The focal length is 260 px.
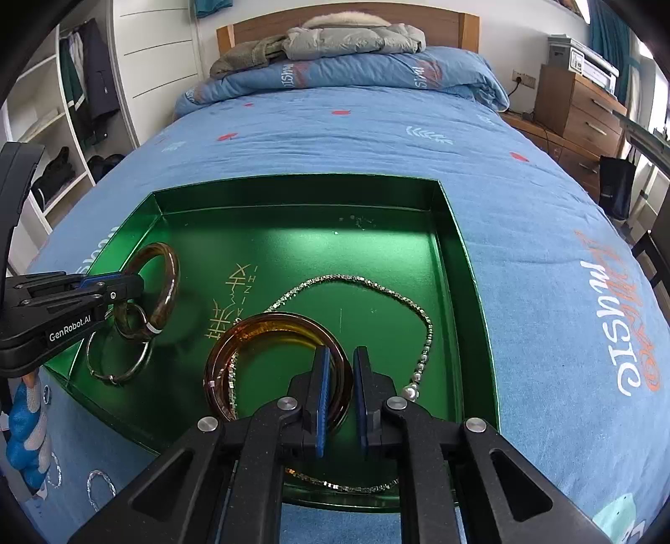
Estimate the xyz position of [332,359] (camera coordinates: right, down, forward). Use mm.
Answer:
(-4, 36, 121)

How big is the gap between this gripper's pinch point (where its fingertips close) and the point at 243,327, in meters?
0.057

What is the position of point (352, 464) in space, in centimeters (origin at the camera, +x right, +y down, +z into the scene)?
(0.5, 8.3, 10.0)

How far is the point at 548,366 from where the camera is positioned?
0.120 meters

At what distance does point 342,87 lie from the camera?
31.47 inches

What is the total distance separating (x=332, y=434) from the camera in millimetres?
108

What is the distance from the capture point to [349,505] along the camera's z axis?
0.086 meters

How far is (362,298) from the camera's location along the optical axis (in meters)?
0.161

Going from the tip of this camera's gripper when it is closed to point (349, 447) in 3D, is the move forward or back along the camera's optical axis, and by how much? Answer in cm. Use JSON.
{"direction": "back", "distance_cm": 2.4}

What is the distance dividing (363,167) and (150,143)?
0.786 meters

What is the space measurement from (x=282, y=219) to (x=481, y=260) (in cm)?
16.8

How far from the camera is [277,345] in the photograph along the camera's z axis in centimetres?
14.0

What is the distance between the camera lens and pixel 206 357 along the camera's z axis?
5.36 inches

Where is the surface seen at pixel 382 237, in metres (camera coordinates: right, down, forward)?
(0.032, -0.037, 0.195)

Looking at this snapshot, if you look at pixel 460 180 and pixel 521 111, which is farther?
pixel 521 111

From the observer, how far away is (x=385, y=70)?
75.6cm

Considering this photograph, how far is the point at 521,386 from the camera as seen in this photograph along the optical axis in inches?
4.57

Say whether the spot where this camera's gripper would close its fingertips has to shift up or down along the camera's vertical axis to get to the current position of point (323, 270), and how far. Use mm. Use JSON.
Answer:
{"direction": "up", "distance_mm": 46}

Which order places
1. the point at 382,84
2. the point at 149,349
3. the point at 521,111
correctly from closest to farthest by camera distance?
the point at 149,349, the point at 382,84, the point at 521,111

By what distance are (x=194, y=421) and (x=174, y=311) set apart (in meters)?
0.082

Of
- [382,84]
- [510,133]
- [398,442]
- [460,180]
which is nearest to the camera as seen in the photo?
[398,442]

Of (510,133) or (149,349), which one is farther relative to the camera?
(510,133)

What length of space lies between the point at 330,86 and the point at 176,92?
110.0cm

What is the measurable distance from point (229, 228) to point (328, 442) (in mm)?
189

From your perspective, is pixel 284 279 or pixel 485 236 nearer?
pixel 284 279

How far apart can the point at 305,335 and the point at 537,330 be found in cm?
15.4

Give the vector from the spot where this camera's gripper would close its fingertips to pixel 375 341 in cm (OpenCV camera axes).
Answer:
(1.8, -0.5, 1.3)
